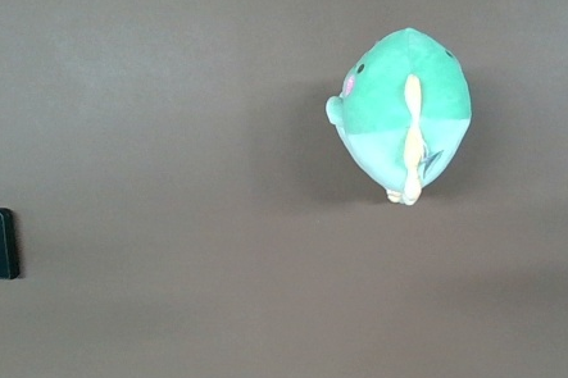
For my lab report, what is the width of the green plush dinosaur?
10.5 cm.
At what distance from the camera does the green plush dinosaur appear?
36.5 cm.
